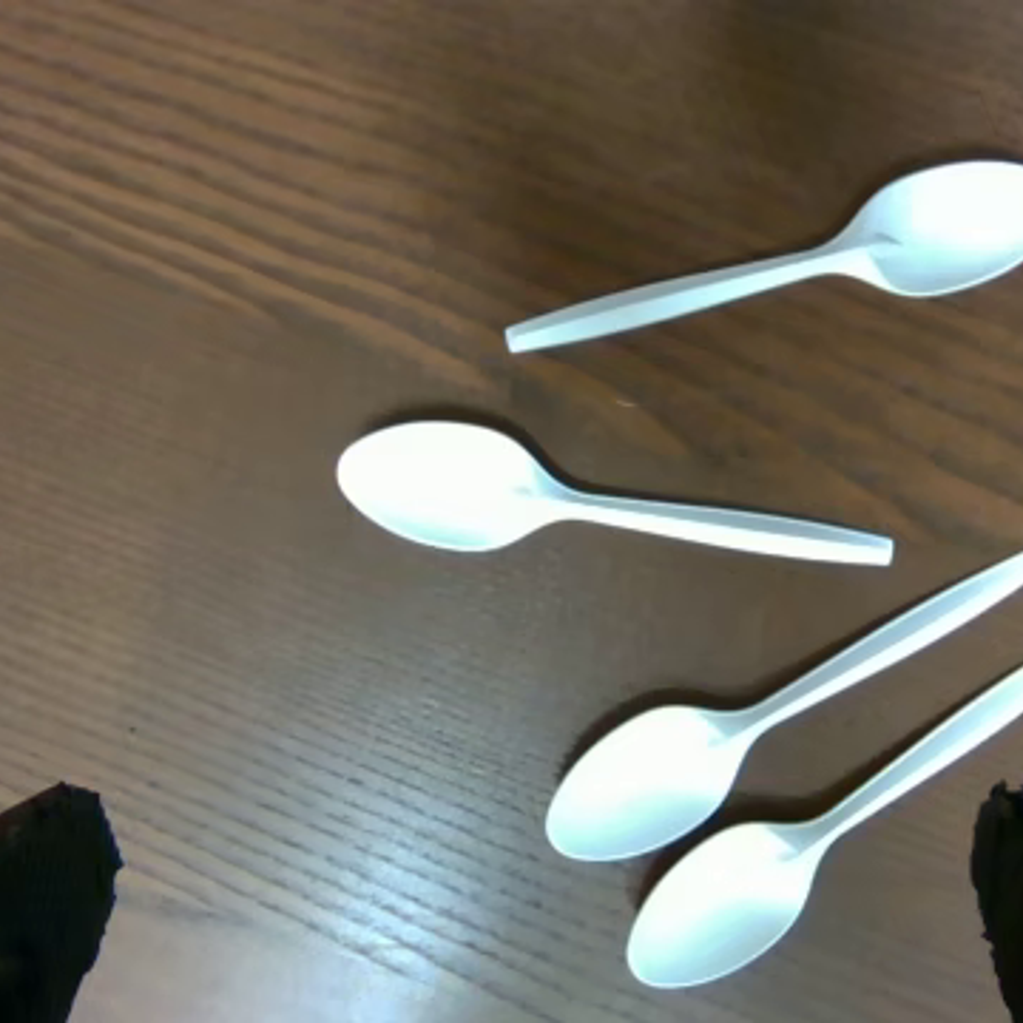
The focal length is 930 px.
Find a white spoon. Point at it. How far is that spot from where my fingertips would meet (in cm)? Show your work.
Where the fingertips would meet: pixel (522, 839), depth ≈ 9.5 cm
White spoon: pixel (447, 481), depth ≈ 27.8 cm
Forward = object depth - fingertip depth = 27.8 - 9.5 = 18.3 cm
Right of the fingertips ≈ -2.4 cm
Down from the fingertips ≈ -4.3 cm
Distance = √(forward² + right² + down²) = √(18.3² + (-2.4)² + (-4.3)²) = 19.0 cm
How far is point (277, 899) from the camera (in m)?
0.288
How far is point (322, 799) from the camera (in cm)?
28.8
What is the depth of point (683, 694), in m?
0.285
